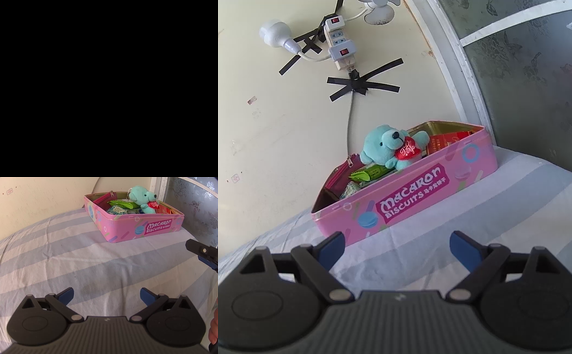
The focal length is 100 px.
The depth of the spot at (67, 192) exceeds that of the bed sheet seen at (76, 258) by 13 centimeters.
The depth of the cream wall seen at (41, 201) exceeds that of the red heart seen at (153, 205) by 6 centimeters.
The depth of the spot at (57, 264) exceeds that of the spot at (176, 297) by 4 centimeters.
The depth of the spot at (60, 217) exceeds that of the spot at (39, 239) by 10 centimeters.
The depth of the spot at (127, 253) exceeds that of the spot at (60, 298) by 12 centimeters.
